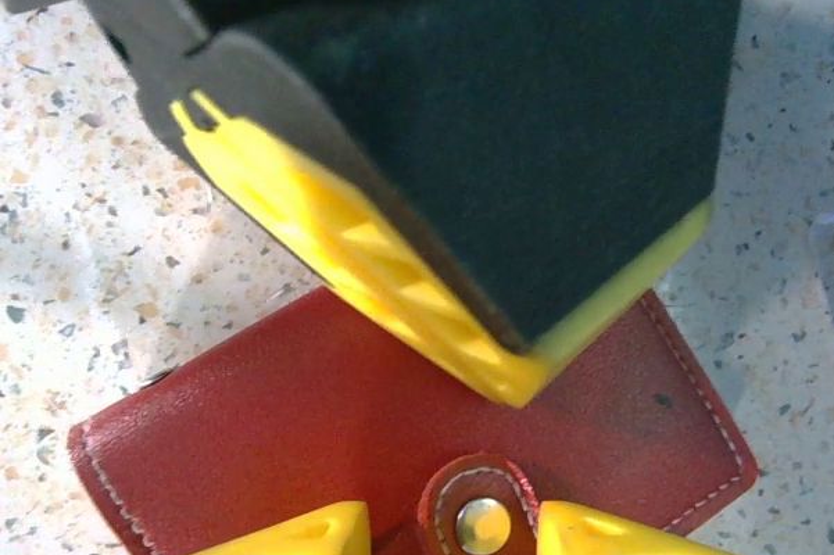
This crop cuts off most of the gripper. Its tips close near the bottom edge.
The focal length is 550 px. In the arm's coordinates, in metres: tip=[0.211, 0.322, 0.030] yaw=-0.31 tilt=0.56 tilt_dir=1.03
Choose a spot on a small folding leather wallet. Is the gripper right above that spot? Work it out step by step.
Small folding leather wallet: at (349, 407)
Where the gripper would land: (451, 525)
Offset right in the picture ≈ -0.018 m
Offset up in the picture ≈ 0.020 m
Picture right, in the arm's axes = (cos(yaw), sin(yaw)) = (cos(-0.31), sin(-0.31)) = (0.952, -0.305)
Picture up, in the arm's axes = (-sin(yaw), cos(yaw)) = (0.305, 0.952)
Move = offset right × picture right + offset up × picture up = -0.018 × (0.952, -0.305) + 0.020 × (0.305, 0.952) = (-0.011, 0.025) m
Goal = tip + move = (0.211, 0.322) + (-0.011, 0.025) = (0.200, 0.347) m
Distance to move = √((-0.011)² + 0.025²) = 0.027 m
Lined up (within 0.02 m)? 0.027 ≥ 0.02, so no
